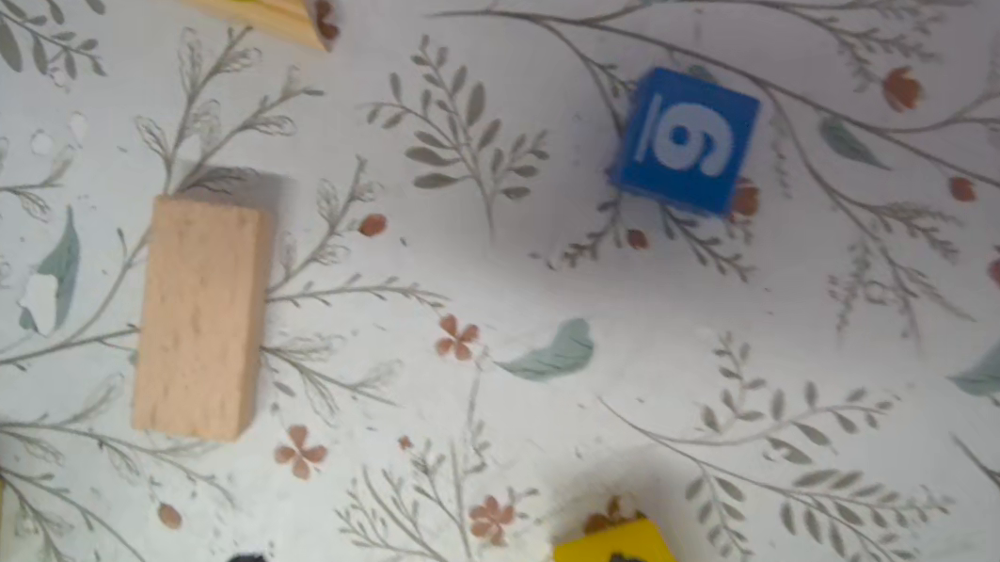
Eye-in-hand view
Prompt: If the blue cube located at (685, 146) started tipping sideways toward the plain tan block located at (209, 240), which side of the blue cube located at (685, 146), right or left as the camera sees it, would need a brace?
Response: left

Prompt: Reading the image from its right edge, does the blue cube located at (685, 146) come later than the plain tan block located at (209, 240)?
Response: no

